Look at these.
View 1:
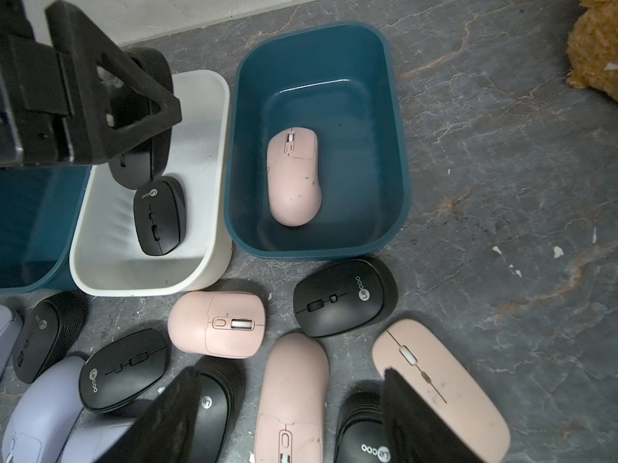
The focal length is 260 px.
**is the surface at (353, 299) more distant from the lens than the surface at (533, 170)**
No

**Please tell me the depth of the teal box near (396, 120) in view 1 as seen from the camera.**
0.238 m

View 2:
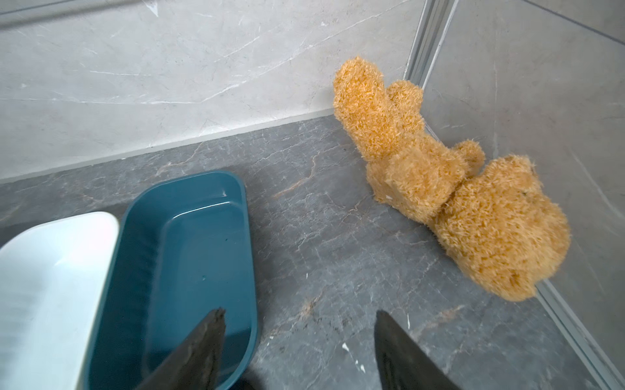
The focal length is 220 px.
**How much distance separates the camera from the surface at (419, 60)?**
0.453 m

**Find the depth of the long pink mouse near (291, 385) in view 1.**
0.217 m

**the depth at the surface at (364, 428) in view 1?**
0.205 m

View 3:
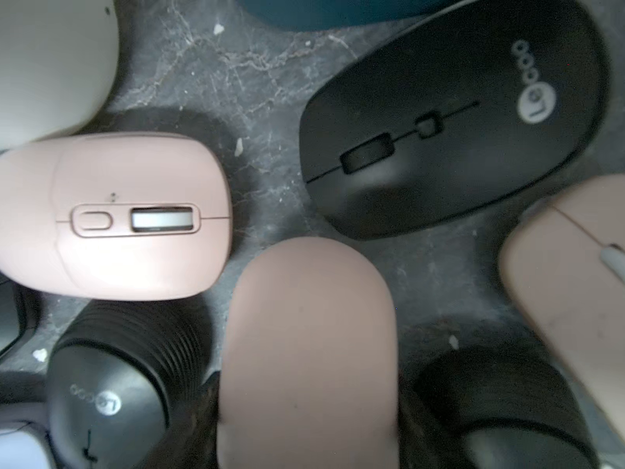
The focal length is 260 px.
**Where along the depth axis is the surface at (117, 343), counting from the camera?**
0.097 m

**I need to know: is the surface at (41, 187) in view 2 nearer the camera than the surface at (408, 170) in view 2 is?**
No

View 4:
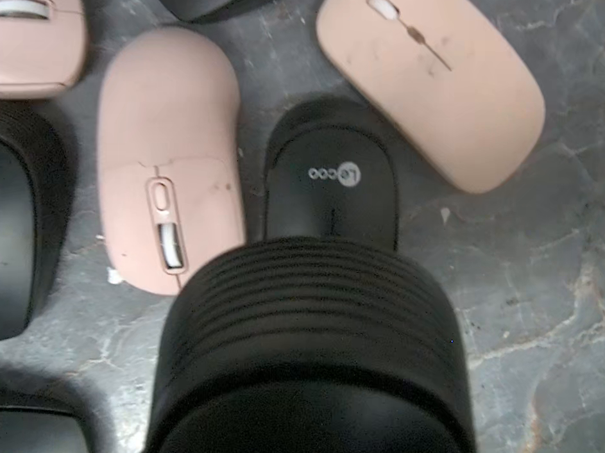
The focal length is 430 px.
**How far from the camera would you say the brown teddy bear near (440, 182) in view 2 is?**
0.239 m

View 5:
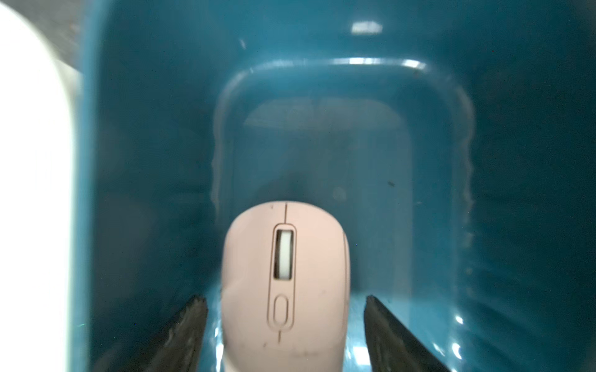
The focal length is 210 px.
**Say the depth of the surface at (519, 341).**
0.094 m

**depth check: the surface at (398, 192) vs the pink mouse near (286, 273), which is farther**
The surface at (398, 192)

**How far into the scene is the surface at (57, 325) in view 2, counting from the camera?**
0.286 m

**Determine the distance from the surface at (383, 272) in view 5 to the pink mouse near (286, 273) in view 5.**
0.062 m

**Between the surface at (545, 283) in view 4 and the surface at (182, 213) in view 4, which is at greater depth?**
The surface at (545, 283) in view 4

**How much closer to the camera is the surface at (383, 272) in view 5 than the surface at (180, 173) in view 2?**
0.298 m

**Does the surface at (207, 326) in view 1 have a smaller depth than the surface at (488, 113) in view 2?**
Yes

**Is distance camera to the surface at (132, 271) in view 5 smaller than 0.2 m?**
Yes

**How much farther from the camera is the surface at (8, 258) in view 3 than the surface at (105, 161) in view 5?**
0.030 m

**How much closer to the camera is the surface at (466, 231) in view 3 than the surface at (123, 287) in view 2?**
0.153 m

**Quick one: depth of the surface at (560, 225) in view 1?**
0.255 m

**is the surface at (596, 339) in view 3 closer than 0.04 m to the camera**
No

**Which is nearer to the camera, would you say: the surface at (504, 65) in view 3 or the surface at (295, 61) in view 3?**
The surface at (504, 65) in view 3

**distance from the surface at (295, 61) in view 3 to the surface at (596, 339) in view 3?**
0.138 m

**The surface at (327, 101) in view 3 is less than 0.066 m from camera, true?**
No

